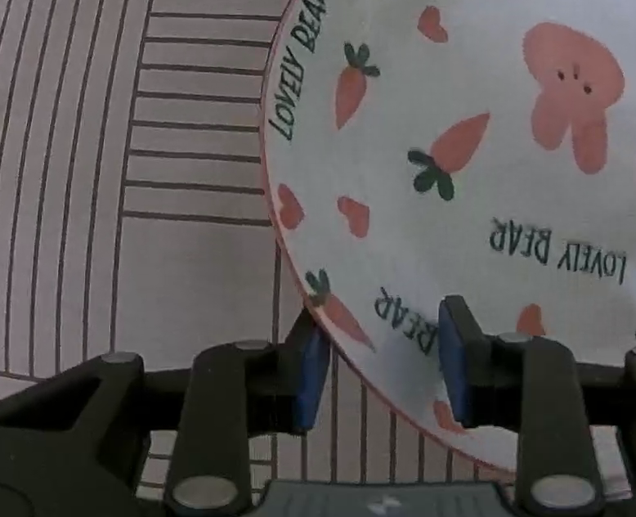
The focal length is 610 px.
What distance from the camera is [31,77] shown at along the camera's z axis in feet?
0.679

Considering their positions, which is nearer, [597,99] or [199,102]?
[597,99]

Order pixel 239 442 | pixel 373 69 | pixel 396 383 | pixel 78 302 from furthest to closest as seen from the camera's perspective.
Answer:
pixel 78 302 > pixel 373 69 > pixel 396 383 > pixel 239 442

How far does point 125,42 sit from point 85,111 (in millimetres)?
30

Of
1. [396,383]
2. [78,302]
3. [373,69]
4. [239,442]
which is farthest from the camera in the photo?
[78,302]

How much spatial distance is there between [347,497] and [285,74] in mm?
119

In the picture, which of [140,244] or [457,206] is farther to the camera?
[140,244]

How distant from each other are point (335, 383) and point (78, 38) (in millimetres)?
158

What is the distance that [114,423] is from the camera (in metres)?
0.080

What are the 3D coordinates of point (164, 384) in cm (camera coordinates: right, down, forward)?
(-2.5, 2.1, 9.6)

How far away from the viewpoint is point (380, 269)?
167 mm

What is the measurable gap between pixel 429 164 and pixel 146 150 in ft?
0.326

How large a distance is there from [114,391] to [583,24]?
0.630 feet

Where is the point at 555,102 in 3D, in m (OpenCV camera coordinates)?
(0.080, -0.051, 0.190)

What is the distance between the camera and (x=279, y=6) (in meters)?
0.217

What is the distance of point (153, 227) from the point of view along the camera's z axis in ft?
0.679

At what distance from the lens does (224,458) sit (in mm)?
72

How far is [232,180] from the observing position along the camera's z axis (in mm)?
211

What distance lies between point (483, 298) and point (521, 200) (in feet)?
0.119

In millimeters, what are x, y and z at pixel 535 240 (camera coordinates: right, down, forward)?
(69, -5, 186)

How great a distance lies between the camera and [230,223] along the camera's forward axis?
209 millimetres

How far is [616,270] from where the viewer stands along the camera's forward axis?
0.185 metres

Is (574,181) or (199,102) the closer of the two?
(574,181)
